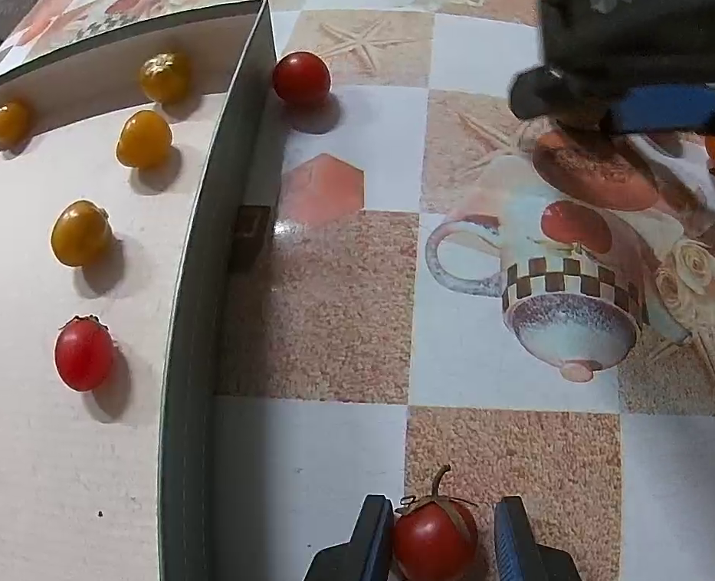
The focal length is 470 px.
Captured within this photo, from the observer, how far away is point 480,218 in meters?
0.156

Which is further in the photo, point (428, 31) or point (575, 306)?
point (428, 31)

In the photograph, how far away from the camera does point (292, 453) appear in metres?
0.128

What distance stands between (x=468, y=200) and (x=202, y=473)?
0.120 meters

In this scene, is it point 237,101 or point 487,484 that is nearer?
point 487,484

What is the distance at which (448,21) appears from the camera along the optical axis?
0.674 ft

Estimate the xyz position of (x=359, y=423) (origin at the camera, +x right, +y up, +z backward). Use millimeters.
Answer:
(0, -37, -130)

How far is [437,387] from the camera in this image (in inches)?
5.24

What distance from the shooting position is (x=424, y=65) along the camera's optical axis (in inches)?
7.49

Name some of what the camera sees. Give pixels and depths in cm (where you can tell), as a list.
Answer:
- stemmed tomato (434,542): 9.9 cm
- box wall (185,402): 10.9 cm
- tray (17,478)

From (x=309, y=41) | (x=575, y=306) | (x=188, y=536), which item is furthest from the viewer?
(x=309, y=41)

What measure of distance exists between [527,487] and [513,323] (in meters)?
0.050

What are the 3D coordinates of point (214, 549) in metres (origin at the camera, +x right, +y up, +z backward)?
(-0.044, -0.071, -0.116)

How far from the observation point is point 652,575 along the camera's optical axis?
0.339 feet

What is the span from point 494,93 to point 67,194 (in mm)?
180

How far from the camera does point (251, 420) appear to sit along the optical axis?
5.21 inches

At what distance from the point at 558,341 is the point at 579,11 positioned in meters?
0.098

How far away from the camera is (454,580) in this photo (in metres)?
0.100
